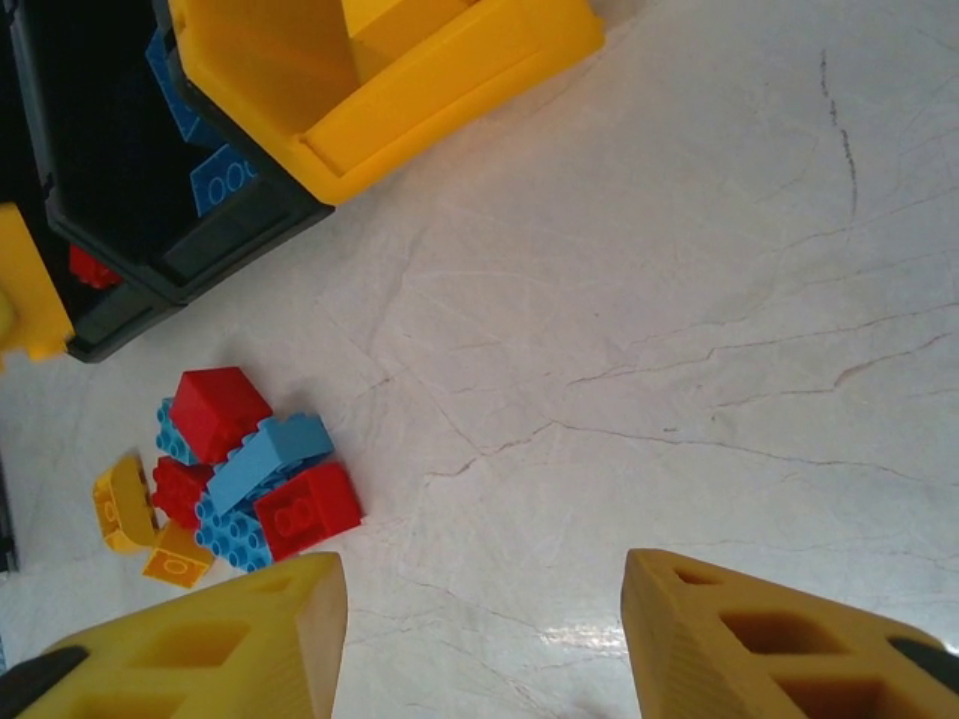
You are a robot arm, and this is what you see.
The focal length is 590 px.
(1) If I crop a thin strip at a time from the right side, which of the long blue brick at pixel (277, 450) or the yellow lego at pixel (122, 493) stays in the picture longer? Format: JSON
Solution: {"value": "the yellow lego"}
(2) If the long blue brick at pixel (277, 450) stays put and the yellow lego at pixel (122, 493) is nudged so they separate, which way is the yellow lego at pixel (122, 493) nudged, right or left, as the camera sees it? Format: JSON
Solution: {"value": "left"}
(3) To slide the yellow container at pixel (315, 105) to the horizontal centre of the photo, which way should it move, left or right? Format: JSON
Solution: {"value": "right"}
